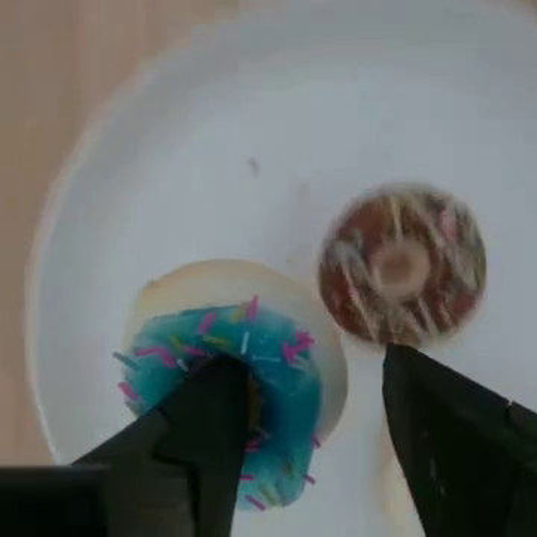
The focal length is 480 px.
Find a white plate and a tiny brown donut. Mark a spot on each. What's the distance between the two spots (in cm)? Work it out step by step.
White plate: at (324, 99), depth ≈ 14.4 cm
Tiny brown donut: at (403, 263), depth ≈ 13.4 cm
Difference across the image ≈ 5.3 cm
Depth difference = 14.4 - 13.4 = 1.0 cm
Distance = √(difference across the image² + depth difference²) = √(5.3² + 1.0²) = 5.4 cm
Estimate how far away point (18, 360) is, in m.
0.166
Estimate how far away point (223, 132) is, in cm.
14.7
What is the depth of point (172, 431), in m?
0.066
